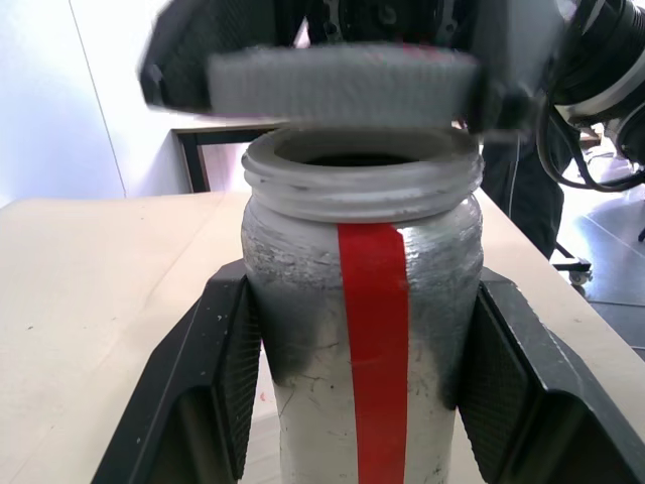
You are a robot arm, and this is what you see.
The distance from the camera to the spot at pixel column 473, row 199 is 3 inches.
The spot at pixel column 219, row 329 sits 3 inches from the camera.
The spot at pixel column 298, row 321 is at a depth of 3 inches.
